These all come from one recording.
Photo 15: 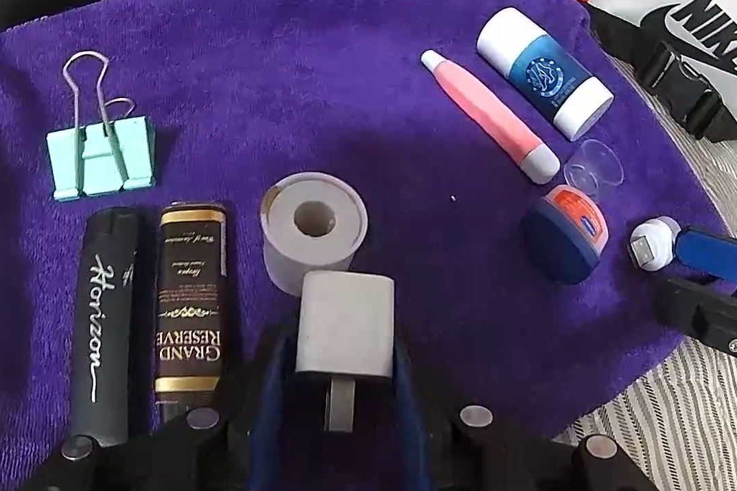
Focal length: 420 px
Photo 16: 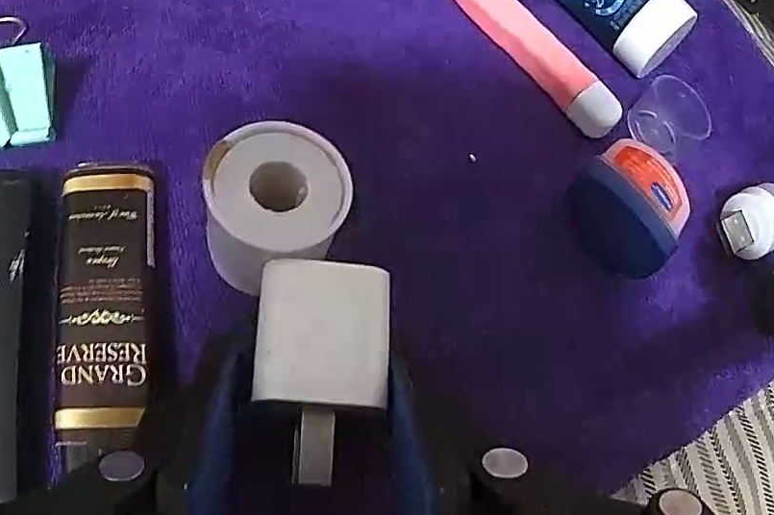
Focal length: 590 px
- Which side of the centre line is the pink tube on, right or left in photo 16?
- Right
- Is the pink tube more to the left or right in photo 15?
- Right
